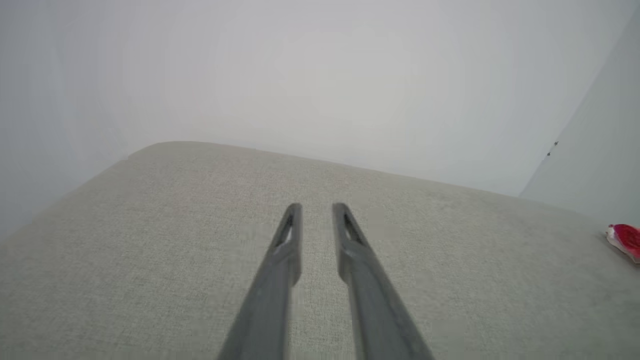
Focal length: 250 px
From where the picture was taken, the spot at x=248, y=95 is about 562mm away.
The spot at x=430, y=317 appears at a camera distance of 228mm.
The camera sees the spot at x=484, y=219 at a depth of 361mm.
